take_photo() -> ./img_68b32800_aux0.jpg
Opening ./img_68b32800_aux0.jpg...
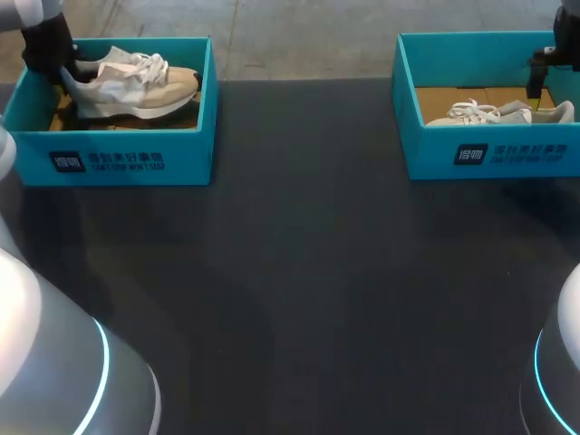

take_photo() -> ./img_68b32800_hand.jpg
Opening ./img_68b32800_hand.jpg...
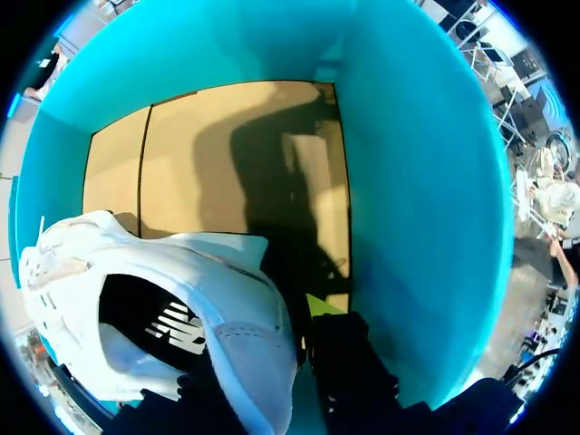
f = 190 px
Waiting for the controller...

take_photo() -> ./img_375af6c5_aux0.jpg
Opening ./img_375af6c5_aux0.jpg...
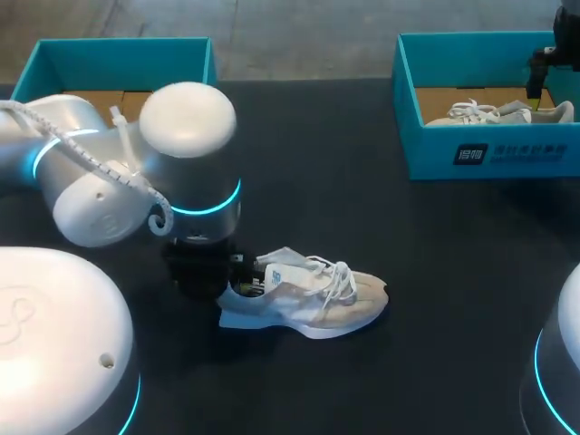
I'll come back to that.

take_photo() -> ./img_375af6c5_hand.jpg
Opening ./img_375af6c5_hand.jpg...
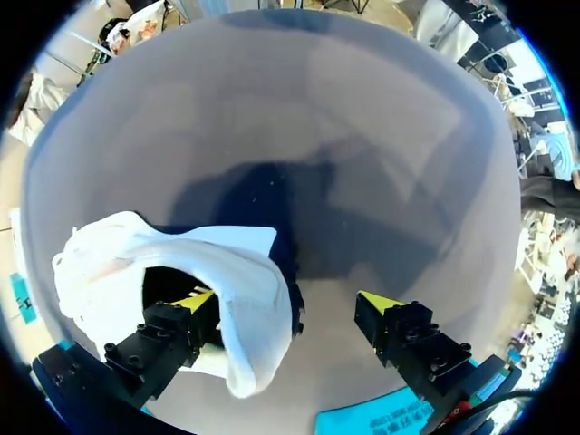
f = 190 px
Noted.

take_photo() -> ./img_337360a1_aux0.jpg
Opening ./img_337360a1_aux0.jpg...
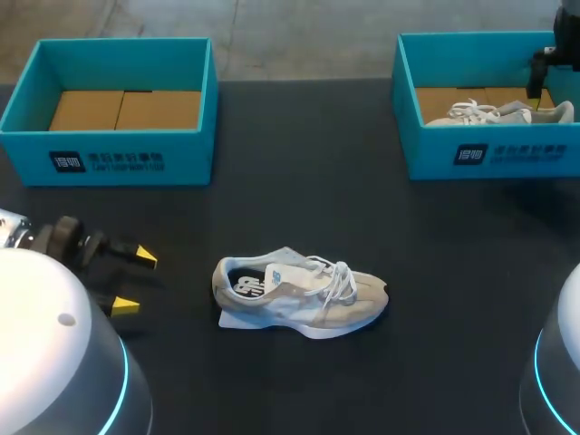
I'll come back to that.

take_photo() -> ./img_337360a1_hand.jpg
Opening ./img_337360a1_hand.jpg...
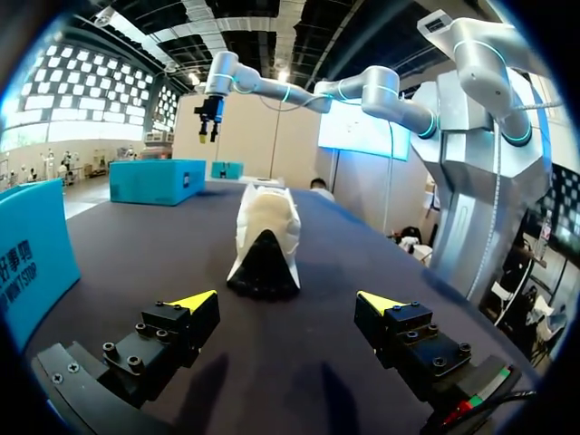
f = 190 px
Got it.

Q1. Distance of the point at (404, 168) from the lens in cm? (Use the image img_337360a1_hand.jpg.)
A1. 229.7 centimetres

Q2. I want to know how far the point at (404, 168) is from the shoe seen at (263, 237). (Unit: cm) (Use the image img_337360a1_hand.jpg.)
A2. 279.7 centimetres

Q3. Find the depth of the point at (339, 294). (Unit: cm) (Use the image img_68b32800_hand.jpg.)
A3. 16.1 centimetres

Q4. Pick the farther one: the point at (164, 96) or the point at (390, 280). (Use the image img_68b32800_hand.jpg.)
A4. The point at (164, 96)

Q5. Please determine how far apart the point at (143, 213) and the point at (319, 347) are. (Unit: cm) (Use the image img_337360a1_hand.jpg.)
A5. 52.8 centimetres

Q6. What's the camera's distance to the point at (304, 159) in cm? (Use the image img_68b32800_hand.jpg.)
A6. 16.1 centimetres

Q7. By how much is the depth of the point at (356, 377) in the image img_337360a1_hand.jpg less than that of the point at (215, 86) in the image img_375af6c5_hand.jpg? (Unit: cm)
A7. 3.3 centimetres

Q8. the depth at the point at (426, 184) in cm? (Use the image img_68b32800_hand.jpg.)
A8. 6.3 centimetres

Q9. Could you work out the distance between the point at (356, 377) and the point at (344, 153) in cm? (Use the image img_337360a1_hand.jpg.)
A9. 248.8 centimetres

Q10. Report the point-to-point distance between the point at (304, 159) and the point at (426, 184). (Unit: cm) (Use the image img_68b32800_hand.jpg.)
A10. 11.4 centimetres

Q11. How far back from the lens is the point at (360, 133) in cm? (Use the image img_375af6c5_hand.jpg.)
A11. 16.7 centimetres

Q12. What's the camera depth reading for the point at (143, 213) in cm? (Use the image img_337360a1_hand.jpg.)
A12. 42.2 centimetres

